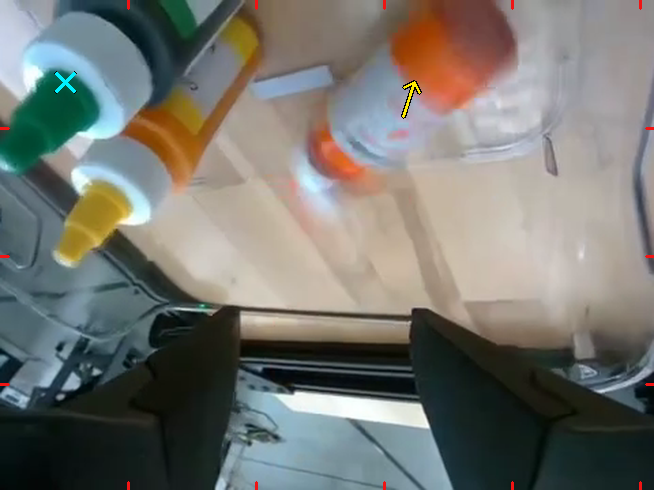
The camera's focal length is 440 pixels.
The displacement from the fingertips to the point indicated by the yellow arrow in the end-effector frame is 33 millimetres right, 58 millimetres up and 57 millimetres forward.
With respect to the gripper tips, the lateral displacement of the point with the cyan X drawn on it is 60 millimetres left.
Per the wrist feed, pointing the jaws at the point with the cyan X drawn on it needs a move up.
